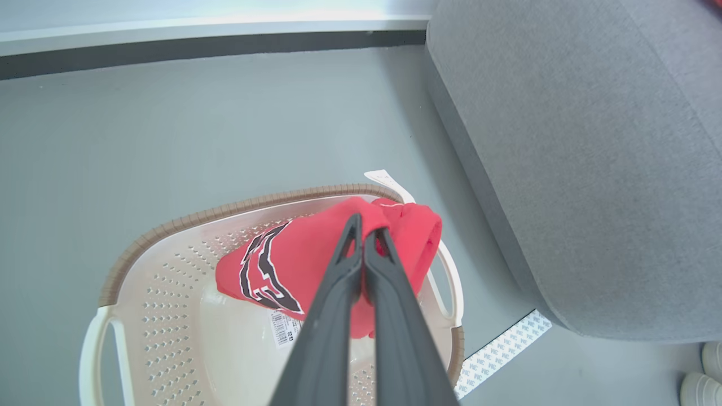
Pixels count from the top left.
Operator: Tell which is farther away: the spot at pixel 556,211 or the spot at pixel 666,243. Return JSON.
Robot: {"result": "spot at pixel 556,211"}
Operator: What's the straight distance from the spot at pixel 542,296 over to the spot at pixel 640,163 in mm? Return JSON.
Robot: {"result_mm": 199}
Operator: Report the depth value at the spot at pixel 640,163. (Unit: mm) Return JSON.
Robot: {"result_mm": 252}
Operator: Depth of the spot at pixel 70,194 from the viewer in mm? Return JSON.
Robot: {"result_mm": 324}
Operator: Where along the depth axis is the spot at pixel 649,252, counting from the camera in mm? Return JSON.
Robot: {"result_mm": 256}
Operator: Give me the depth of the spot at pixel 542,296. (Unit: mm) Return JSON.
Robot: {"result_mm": 367}
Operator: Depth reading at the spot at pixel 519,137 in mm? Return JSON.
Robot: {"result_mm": 344}
